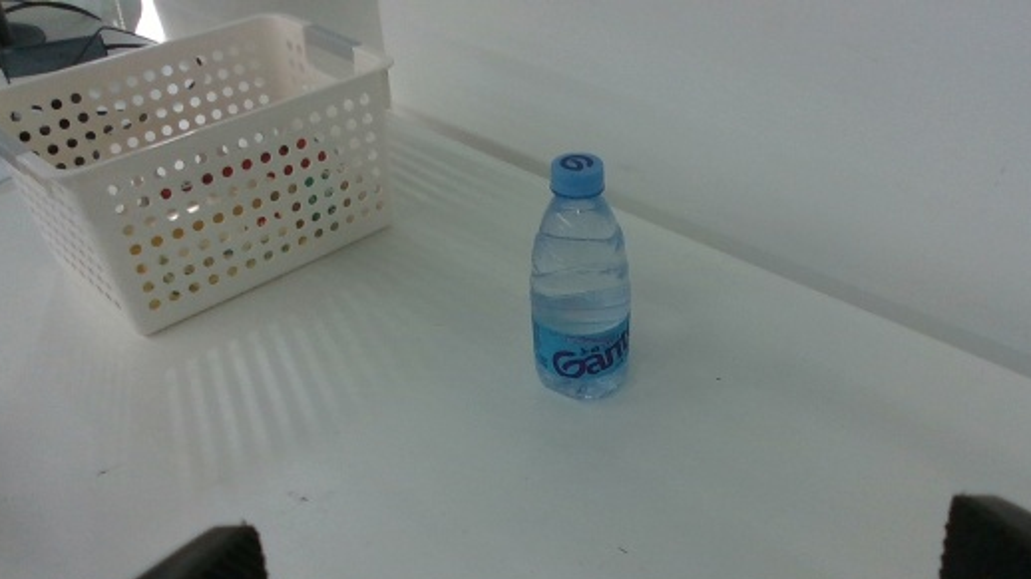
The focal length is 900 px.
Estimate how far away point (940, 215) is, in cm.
65.9
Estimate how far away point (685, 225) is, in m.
0.82
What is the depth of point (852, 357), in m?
0.63
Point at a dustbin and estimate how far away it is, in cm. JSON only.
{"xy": [198, 160], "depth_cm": 61.6}
